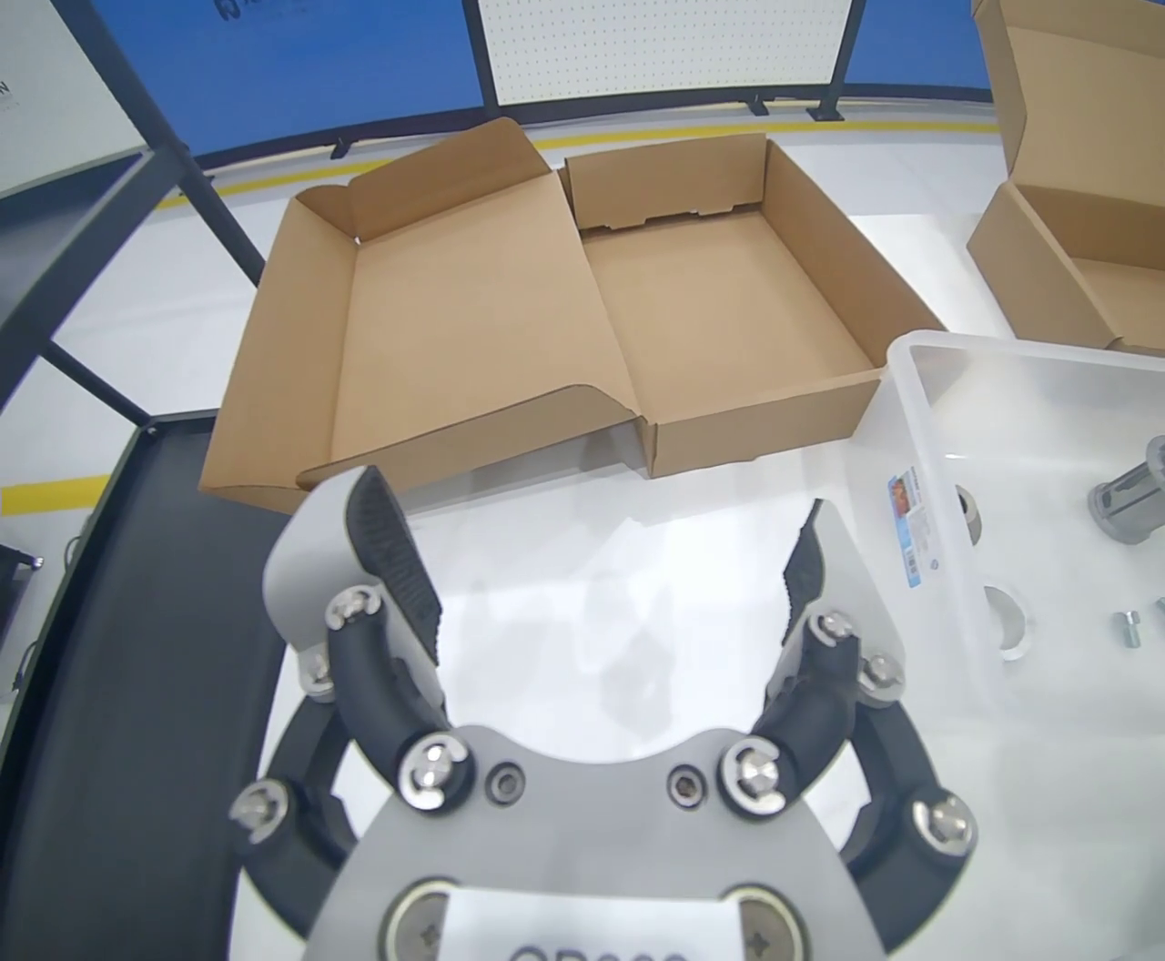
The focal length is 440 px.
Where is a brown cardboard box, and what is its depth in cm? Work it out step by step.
Location: (434, 325)
Edge pixels: (245, 329), (890, 267)
Span in the image = sqrt((890 - 245)**2 + (329 - 267)**2) = 648 px
Actual span ~ 44.0 cm
Depth = focal length * actual span / span in the image = 440 * 44.0 / 648 = 29.9 cm
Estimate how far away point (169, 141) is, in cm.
30.3
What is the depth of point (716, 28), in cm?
127.5
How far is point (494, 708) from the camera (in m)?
0.24
